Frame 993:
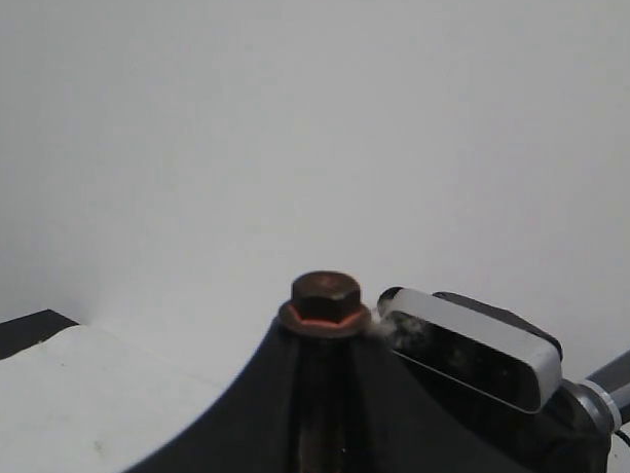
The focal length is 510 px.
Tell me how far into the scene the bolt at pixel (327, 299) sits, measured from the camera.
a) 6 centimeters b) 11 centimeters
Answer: b)
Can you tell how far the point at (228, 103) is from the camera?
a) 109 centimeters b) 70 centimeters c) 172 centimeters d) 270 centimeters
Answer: b)
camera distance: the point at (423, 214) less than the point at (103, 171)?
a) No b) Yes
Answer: b)
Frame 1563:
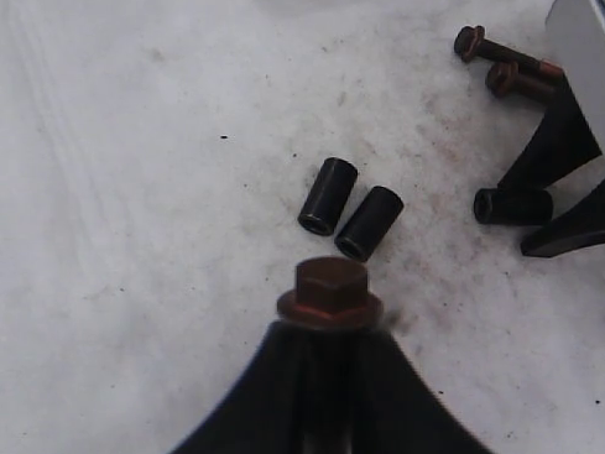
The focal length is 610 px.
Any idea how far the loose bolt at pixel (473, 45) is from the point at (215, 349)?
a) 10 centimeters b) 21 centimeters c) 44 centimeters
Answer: b)
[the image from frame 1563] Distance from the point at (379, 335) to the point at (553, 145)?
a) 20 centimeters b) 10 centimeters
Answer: a)
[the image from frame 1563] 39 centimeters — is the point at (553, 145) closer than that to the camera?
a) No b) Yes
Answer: b)
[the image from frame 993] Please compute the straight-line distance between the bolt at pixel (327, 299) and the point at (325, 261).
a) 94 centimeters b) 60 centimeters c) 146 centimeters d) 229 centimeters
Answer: b)
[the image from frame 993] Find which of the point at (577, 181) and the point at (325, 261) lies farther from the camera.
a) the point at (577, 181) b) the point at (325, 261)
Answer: b)
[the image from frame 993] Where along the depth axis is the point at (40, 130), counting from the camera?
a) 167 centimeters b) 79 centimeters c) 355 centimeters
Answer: b)
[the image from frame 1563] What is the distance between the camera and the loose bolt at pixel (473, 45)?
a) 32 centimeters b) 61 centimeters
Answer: a)
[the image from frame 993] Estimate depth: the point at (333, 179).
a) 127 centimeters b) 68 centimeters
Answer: b)
